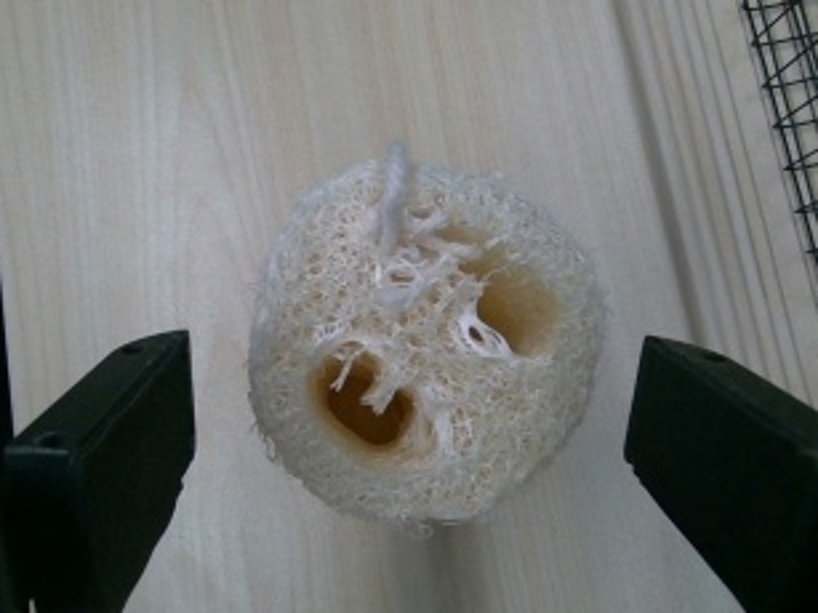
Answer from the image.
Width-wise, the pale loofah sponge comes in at 2.3 in.
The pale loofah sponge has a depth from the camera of 3.8 in.
